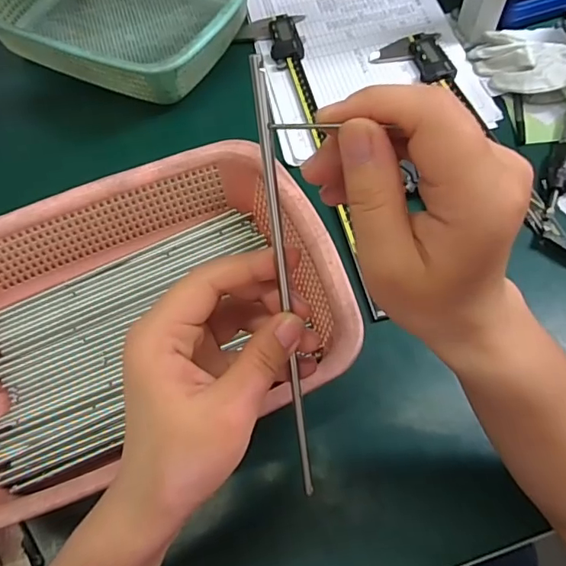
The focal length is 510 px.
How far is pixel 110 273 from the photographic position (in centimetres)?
43.6

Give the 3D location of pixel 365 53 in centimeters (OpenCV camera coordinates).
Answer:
(9.0, -25.3, 55.1)

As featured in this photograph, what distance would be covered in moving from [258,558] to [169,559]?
60mm

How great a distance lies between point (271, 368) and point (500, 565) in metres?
0.436

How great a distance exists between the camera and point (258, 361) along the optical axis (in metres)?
0.218

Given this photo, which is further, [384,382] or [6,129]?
[6,129]

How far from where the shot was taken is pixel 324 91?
1.725ft

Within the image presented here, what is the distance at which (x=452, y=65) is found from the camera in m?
0.519

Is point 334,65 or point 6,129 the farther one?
point 6,129

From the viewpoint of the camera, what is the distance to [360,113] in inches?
6.70

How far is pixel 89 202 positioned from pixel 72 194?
1.4cm

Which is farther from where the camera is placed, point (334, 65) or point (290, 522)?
point (334, 65)

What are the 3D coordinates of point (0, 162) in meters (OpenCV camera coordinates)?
(-0.337, -0.144, 0.595)

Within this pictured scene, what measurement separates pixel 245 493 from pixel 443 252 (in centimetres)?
26.5

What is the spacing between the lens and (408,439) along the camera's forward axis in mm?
380

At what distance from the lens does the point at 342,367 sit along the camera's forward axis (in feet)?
1.086

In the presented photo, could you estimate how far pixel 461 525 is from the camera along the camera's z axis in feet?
1.167

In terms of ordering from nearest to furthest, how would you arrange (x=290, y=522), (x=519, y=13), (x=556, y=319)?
(x=290, y=522), (x=556, y=319), (x=519, y=13)

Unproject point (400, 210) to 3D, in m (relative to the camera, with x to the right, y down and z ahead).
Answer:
(0.040, -0.025, 0.177)

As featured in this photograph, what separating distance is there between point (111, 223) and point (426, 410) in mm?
295

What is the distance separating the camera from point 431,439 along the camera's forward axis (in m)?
0.376

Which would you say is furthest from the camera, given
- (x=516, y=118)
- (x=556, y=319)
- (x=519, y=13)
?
(x=519, y=13)

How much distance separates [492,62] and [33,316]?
50.0 cm
